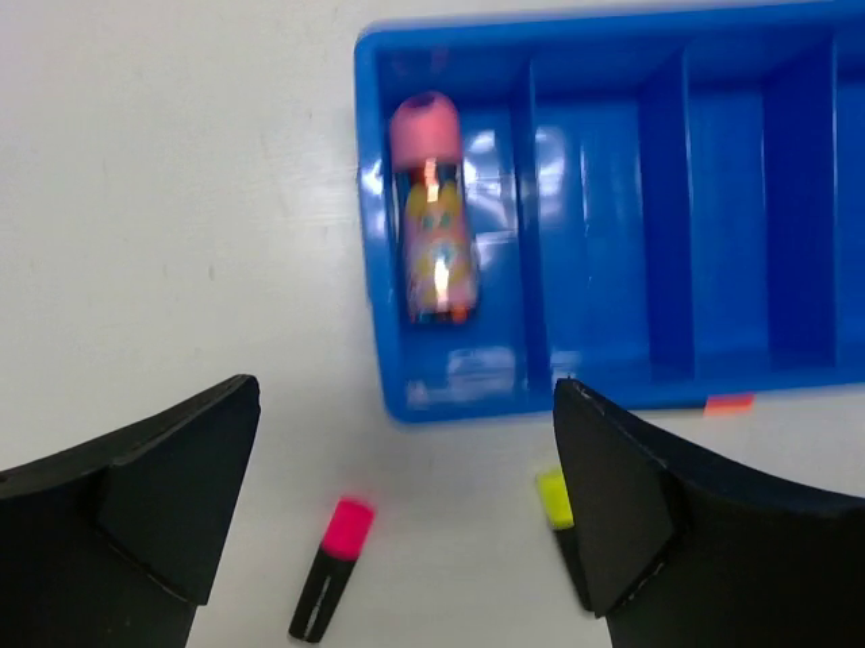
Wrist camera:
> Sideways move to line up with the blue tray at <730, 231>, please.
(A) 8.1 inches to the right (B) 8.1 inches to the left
A
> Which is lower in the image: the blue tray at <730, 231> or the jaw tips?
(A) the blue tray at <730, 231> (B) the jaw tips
B
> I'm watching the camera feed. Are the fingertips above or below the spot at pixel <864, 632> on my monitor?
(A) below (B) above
B
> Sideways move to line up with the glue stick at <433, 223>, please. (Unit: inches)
0.4 inches to the right
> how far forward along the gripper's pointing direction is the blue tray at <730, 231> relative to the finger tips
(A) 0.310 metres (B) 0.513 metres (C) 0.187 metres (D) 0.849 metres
C
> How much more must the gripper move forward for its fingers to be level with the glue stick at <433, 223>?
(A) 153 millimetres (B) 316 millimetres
A
